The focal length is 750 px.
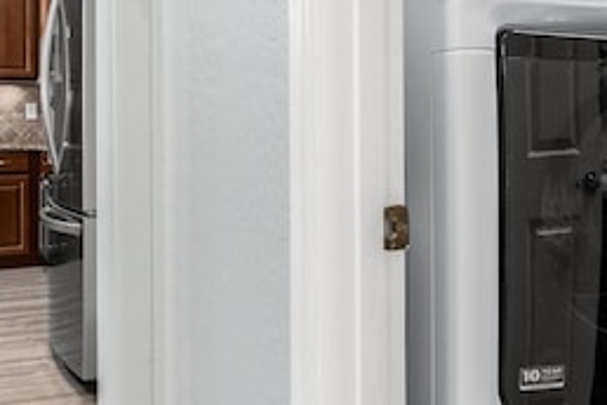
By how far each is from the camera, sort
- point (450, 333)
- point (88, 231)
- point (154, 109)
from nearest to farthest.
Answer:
point (450, 333) < point (154, 109) < point (88, 231)

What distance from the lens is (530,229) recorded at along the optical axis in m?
1.10

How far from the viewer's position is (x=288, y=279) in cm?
104

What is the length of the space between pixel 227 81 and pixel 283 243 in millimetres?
328

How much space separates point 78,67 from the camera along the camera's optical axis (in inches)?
117

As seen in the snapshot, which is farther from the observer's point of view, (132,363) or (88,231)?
(88,231)

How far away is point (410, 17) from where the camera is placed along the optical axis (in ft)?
3.79

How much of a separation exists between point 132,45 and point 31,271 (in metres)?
4.68

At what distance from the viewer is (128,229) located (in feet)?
5.39

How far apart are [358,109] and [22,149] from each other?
5.42 m

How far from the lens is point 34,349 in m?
3.81

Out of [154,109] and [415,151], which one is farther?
[154,109]

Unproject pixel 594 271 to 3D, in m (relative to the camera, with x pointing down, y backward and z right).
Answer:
(0.10, -1.16, 0.43)

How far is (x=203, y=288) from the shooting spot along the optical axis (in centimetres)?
139

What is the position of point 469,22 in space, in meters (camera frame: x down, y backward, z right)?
(-0.26, -1.06, 0.24)

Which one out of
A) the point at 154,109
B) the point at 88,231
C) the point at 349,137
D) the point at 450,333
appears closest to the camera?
the point at 349,137

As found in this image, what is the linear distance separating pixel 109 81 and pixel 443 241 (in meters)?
0.90

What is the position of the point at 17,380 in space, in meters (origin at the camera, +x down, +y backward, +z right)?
(0.77, -3.34, -1.26)

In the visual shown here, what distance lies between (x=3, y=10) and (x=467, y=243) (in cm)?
577

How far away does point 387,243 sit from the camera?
0.94 m

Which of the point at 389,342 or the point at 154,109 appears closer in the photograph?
the point at 389,342

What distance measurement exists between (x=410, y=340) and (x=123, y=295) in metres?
0.74

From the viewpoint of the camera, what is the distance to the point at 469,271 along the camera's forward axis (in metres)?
1.07
